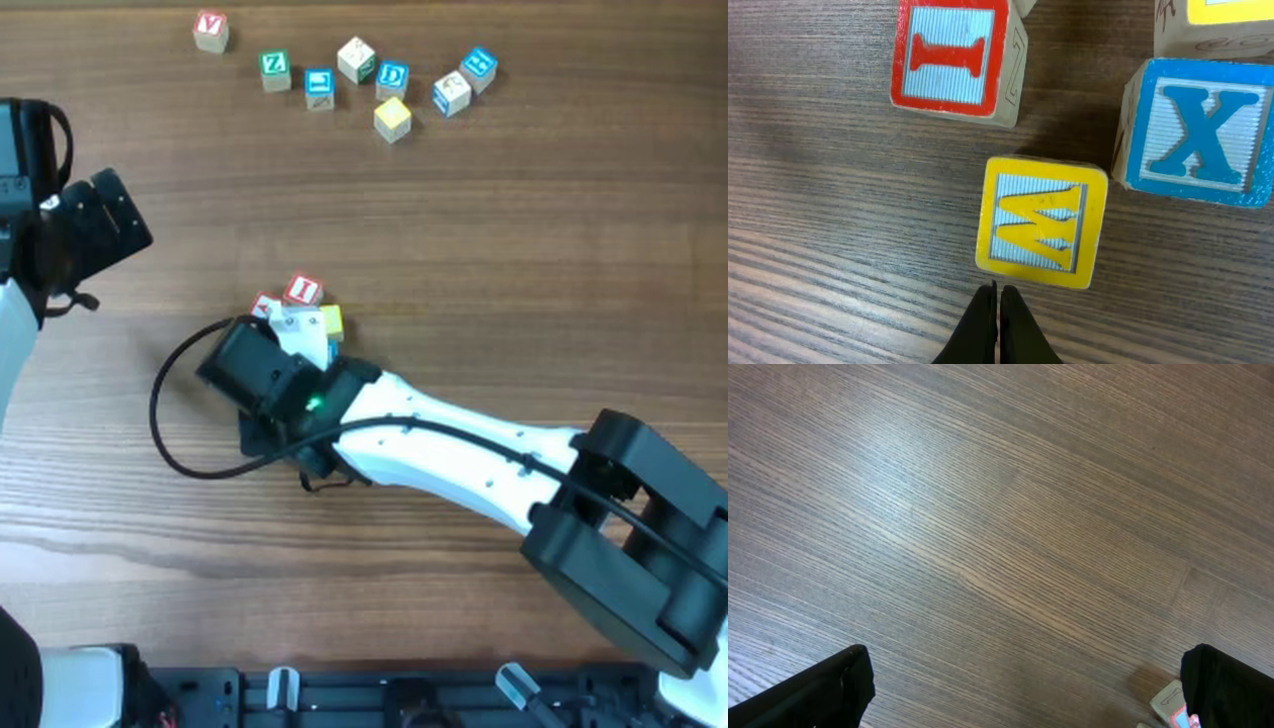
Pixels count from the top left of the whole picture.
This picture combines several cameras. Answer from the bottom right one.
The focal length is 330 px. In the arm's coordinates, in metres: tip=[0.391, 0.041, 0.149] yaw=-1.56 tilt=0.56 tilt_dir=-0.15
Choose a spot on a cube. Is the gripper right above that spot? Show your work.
Cube: at (1169, 703)
Spot straight below the gripper: (1011, 610)
Gap right in the image ≈ 0.119 m
Gap up in the image ≈ -0.068 m
Image right, in the arm's axes = (cos(yaw), sin(yaw)) = (cos(-1.56), sin(-1.56)) = (0.011, -1.000)
Image up, in the arm's axes = (-sin(yaw), cos(yaw)) = (1.000, 0.011)
Move = gap right * image right + gap up * image up = 0.119 * (0.011, -1.000) + (-0.068) * (1.000, 0.011) = (-0.067, -0.120) m
Goal = tip + move = (0.391, 0.041) + (-0.067, -0.120) = (0.324, -0.079) m
Length of the move = sqrt((-0.067)^2 + (-0.120)^2) = 0.137 m
Lined up (within 0.02 m)? 0.137 >= 0.02, so no
